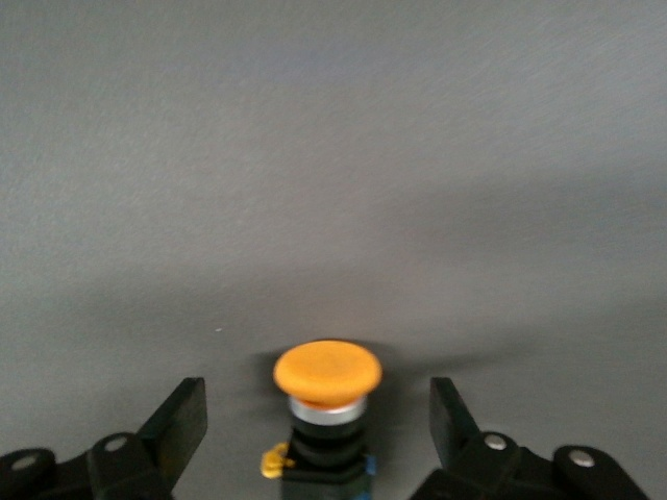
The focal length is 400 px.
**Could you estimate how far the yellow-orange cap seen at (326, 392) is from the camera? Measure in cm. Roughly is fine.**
14

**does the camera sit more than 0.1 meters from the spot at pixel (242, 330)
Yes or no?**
Yes

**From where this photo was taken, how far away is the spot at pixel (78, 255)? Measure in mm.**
171

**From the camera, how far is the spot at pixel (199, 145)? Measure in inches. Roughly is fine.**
6

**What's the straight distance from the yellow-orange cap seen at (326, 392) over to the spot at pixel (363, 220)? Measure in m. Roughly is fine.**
0.07

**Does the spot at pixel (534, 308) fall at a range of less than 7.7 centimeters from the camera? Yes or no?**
No

